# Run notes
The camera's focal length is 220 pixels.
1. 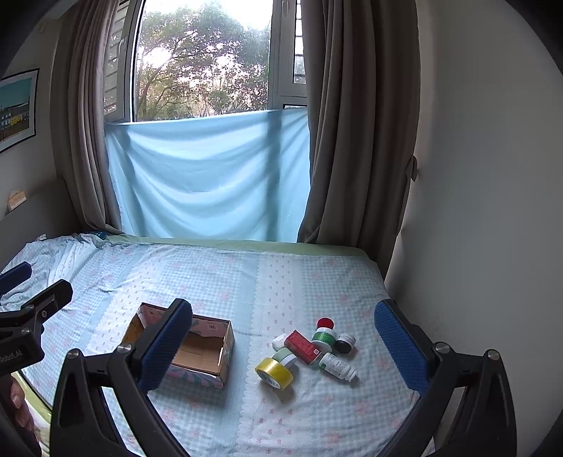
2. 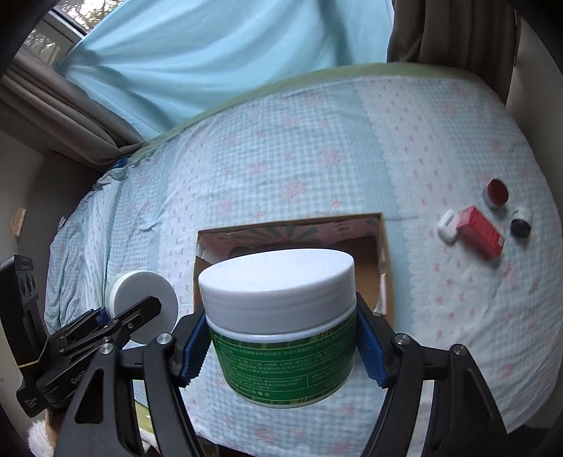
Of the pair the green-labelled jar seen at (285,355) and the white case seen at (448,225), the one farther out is the white case.
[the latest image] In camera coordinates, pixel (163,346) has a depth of seven centimetres.
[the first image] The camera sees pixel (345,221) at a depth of one hundred centimetres.
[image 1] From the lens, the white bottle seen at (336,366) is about fifty centimetres away.
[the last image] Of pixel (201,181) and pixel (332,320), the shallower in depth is pixel (332,320).
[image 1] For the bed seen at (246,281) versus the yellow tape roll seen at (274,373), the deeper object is the bed.
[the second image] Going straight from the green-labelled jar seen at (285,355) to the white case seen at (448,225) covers thirty-eight centimetres.
